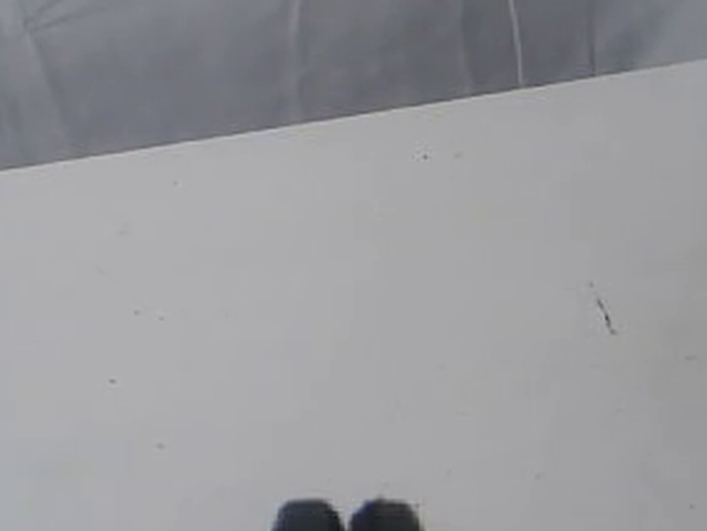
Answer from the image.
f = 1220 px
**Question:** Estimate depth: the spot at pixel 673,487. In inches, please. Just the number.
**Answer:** 15.0

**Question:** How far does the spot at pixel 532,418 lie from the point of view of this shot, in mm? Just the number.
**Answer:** 424

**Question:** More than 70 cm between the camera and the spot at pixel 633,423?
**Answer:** nope

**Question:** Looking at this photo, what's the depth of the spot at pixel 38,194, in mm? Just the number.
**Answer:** 675

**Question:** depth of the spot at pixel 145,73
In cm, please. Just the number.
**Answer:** 76.1

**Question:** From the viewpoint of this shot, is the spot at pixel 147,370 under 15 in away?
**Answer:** nope

